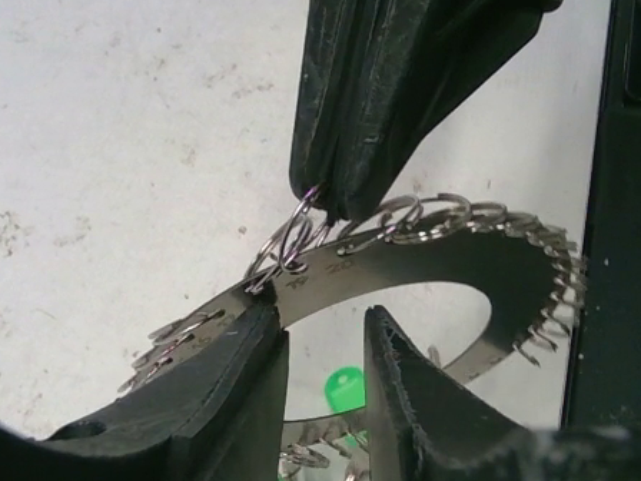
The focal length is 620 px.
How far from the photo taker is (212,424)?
7.8 centimetres

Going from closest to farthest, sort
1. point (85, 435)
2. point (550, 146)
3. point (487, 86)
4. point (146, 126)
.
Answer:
point (85, 435) < point (550, 146) < point (487, 86) < point (146, 126)

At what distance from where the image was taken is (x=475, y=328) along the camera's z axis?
319 mm

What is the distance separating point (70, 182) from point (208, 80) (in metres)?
0.122

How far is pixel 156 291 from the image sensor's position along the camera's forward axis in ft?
1.195

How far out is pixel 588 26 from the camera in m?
0.429

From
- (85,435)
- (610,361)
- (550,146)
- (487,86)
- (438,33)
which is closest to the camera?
(85,435)

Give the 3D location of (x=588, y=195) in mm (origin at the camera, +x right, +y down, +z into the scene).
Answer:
(156, -26, 354)

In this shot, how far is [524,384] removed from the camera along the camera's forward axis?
300 millimetres

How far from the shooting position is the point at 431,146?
39.2 cm

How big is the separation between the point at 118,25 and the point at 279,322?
1.479 feet

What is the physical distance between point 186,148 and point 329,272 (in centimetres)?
30.4

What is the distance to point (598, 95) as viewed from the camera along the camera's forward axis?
39.3cm

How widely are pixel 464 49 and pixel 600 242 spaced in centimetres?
22.8

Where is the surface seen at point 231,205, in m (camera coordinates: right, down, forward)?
(-0.056, -0.022, 0.391)

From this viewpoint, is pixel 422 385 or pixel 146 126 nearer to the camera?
pixel 422 385

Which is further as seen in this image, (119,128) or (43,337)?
(119,128)

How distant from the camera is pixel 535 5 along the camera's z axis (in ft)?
0.505

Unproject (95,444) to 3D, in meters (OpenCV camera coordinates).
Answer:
(-0.023, 0.021, 0.064)

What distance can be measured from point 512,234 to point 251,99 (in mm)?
318

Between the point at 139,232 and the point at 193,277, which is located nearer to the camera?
the point at 193,277

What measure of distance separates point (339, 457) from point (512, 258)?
0.561 ft

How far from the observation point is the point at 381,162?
123 mm
